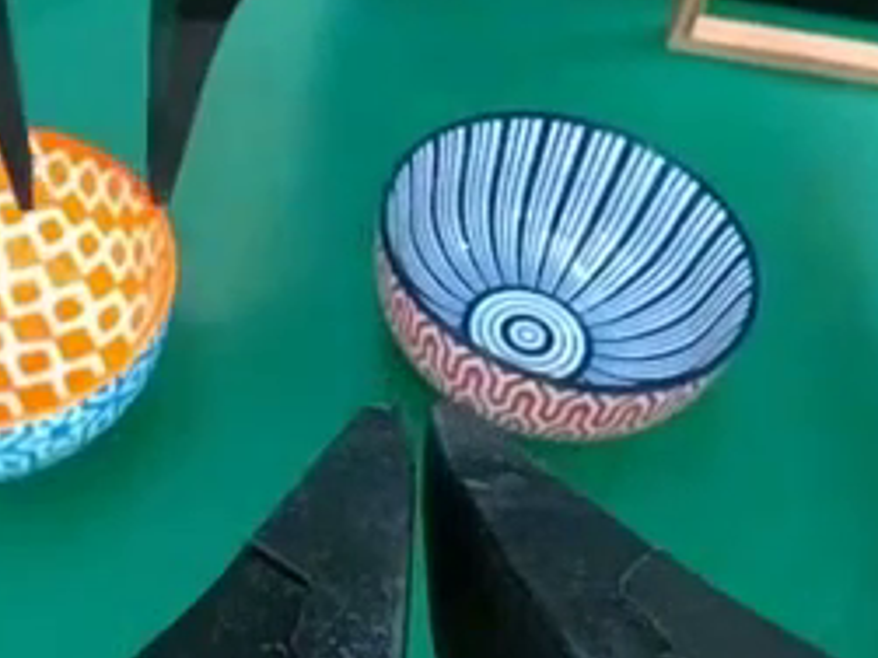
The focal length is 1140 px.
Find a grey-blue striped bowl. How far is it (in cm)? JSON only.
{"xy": [568, 281], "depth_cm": 40.1}
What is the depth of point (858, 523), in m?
0.361
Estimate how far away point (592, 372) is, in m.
0.379
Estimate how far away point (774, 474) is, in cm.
37.0
